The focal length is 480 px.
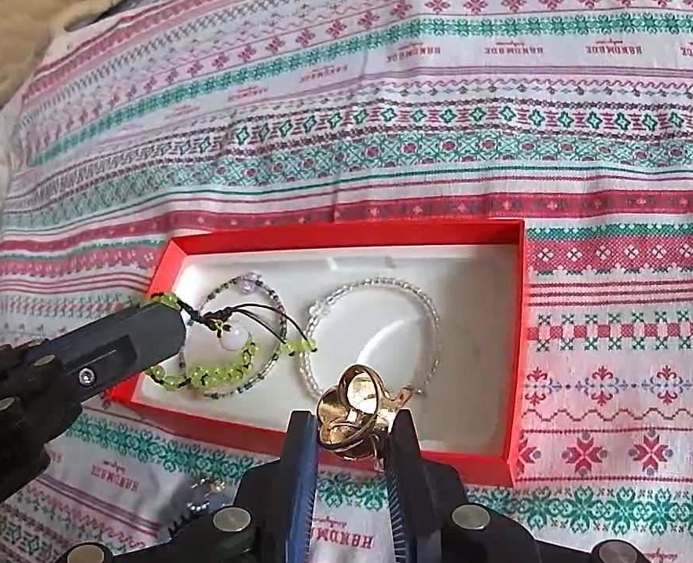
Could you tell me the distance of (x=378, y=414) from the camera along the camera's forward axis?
0.126 m

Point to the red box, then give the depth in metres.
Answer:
(514, 355), 0.152 metres

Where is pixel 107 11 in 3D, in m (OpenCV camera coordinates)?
(-0.387, -0.442, 0.625)

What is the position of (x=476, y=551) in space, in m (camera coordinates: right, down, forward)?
(0.021, 0.044, 0.067)

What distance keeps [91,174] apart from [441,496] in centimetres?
41.6

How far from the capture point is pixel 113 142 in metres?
0.418

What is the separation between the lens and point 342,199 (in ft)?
0.921

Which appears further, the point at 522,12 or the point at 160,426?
the point at 522,12

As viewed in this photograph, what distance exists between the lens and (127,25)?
0.481m

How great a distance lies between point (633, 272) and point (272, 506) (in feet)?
0.662

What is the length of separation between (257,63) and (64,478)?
362 millimetres

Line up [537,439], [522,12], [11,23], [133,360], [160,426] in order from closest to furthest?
[133,360], [537,439], [160,426], [522,12], [11,23]

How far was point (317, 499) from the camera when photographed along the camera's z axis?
19.8 centimetres

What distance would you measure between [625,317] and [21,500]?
15.32 inches

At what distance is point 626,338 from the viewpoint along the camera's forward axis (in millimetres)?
190

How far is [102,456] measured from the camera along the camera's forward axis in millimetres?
253

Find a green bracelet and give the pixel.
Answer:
[219, 364]

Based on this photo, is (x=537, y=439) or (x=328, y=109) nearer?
(x=537, y=439)

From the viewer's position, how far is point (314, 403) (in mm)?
194
